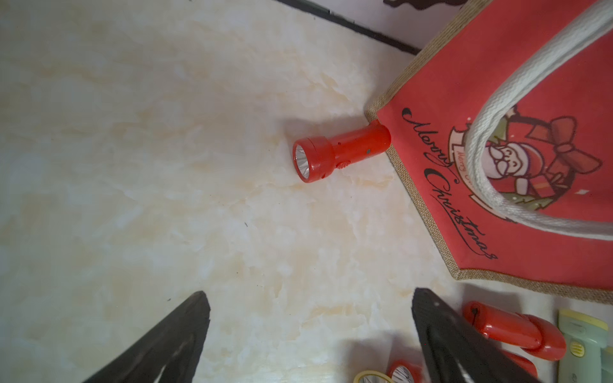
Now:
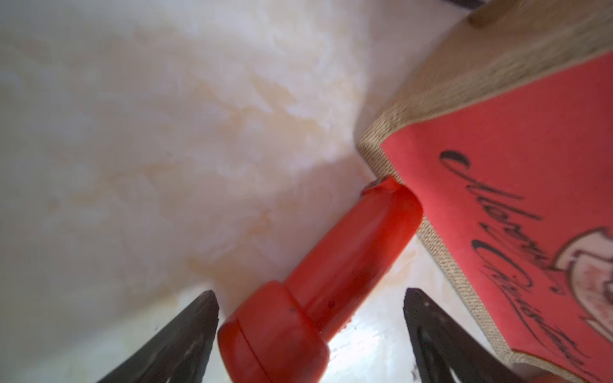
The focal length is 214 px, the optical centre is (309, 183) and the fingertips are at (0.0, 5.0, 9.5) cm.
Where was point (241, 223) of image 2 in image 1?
[306, 125]
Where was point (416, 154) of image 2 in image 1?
[393, 117]
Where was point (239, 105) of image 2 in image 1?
[314, 81]
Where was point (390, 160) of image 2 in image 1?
[380, 121]
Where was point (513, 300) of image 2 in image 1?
[450, 213]
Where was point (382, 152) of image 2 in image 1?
[376, 116]
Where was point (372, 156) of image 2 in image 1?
[371, 118]
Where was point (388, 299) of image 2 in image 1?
[372, 193]
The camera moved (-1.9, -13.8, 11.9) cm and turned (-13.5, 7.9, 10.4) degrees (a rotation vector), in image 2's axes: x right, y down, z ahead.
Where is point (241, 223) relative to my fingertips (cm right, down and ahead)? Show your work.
Match in image 1: (306, 125)
Lens distortion: small, but non-square pixels can throw off triangulation
Depth ~ 11.3 cm
Right of the camera = (x - centre x) * depth / focal length = (241 - 309) * 11.3 / 214 = -3.6 cm
Down from the camera = (y - centre y) * depth / focal length = (223 - 183) * 11.3 / 214 = 2.1 cm
From the fingertips = (right, down, depth) - fingertips = (-3.6, 2.1, 11.3) - (0.0, 5.0, 9.5) = (-3.6, -2.9, 1.8) cm
Would the fingertips close on that exact spot? no
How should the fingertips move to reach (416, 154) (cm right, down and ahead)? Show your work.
Match in image 1: (393, 117)
Lens distortion: small, but non-square pixels can throw off triangulation
Depth ~ 13.3 cm
Right of the camera = (x - centre x) * depth / focal length = (416 - 309) * 13.3 / 214 = 6.7 cm
Down from the camera = (y - centre y) * depth / focal length = (154 - 183) * 13.3 / 214 = -1.8 cm
From the fingertips = (right, down, depth) - fingertips = (6.7, -1.8, 13.3) - (0.0, 5.0, 9.5) = (6.7, -6.8, 3.8) cm
Would the fingertips close on that exact spot? no
